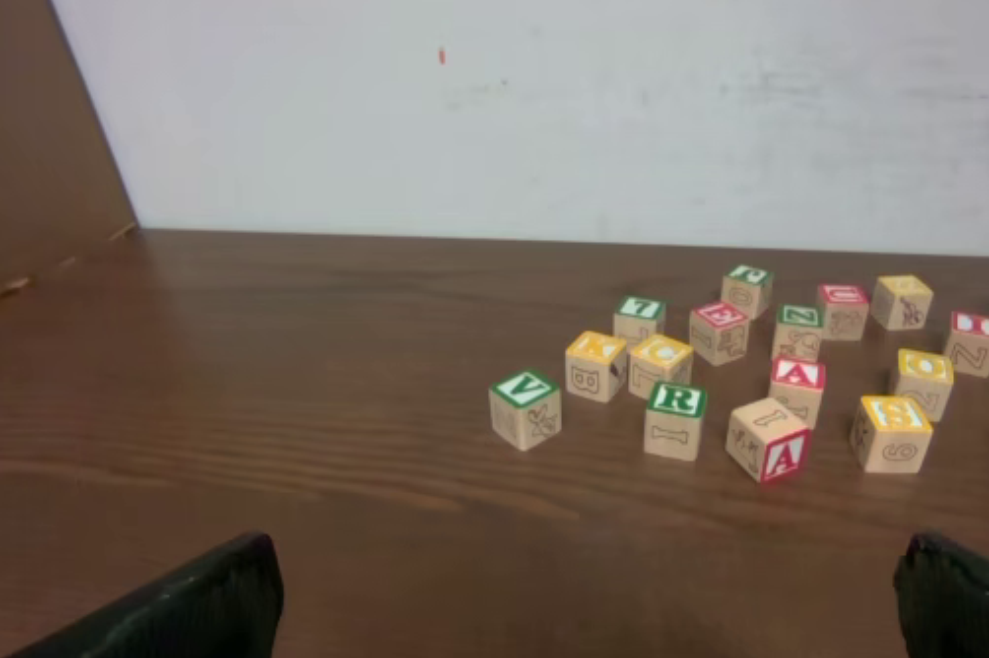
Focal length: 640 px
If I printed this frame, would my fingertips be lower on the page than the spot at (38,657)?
No.
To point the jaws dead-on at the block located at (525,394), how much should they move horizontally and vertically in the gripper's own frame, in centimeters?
Left 3 cm / down 11 cm.
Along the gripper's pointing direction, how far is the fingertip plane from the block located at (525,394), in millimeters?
240 mm.
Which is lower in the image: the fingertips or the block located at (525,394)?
The fingertips.
